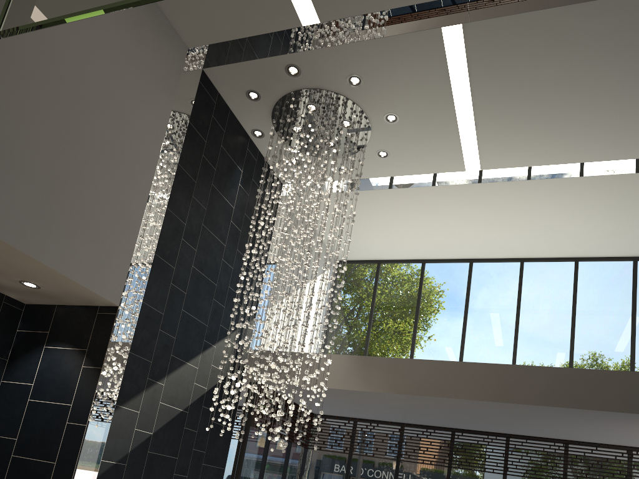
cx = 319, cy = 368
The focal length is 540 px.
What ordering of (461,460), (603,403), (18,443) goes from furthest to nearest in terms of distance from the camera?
1. (461,460)
2. (603,403)
3. (18,443)

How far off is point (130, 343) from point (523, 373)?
15.1ft

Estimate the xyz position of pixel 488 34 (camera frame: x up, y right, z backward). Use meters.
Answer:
(3.29, 1.67, -5.29)

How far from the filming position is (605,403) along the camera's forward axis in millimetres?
6246

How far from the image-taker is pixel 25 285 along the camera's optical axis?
5.20m

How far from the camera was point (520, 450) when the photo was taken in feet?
28.2

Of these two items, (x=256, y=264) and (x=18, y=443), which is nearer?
(x=18, y=443)

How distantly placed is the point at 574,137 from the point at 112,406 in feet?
20.0

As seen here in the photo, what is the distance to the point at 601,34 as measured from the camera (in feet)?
16.7

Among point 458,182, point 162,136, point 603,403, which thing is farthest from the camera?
point 458,182

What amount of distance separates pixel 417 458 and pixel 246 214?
483 centimetres

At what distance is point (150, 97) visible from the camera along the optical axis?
5.57 m

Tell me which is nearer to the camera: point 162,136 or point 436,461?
point 162,136

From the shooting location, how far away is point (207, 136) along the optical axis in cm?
653

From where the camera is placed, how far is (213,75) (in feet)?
21.1

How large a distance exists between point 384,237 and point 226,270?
3.57m

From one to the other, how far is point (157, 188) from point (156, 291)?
110 cm

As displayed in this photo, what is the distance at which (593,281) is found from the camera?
894 cm

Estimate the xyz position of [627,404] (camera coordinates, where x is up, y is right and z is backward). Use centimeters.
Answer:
(-41, 353, -616)

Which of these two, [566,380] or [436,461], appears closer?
[566,380]

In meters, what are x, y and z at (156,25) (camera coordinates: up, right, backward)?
(3.57, -1.69, -5.59)

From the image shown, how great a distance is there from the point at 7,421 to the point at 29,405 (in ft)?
0.99

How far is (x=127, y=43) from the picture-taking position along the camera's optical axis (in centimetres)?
523
